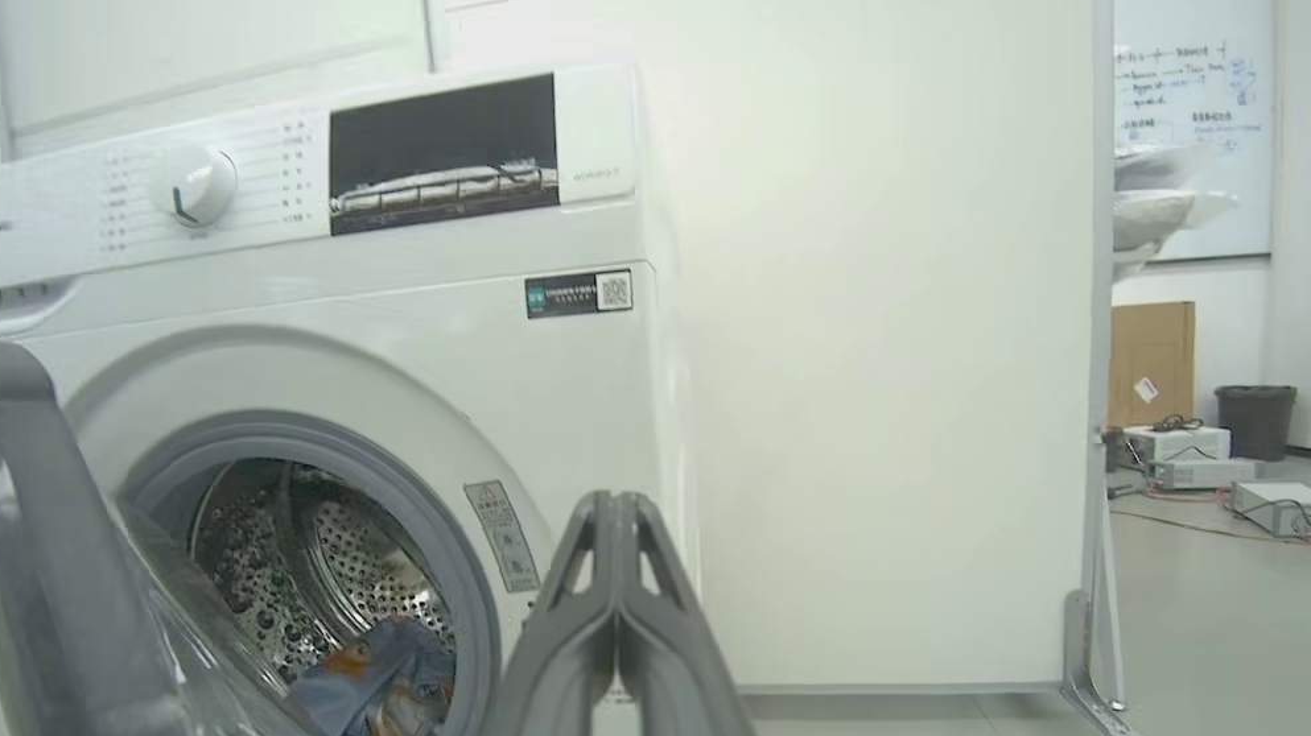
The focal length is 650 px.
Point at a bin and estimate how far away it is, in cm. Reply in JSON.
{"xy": [1253, 421], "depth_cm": 233.4}
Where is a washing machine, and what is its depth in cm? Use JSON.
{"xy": [302, 321], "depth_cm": 36.6}
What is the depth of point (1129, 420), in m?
2.417
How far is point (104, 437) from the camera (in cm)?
44.9
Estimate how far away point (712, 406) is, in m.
0.955
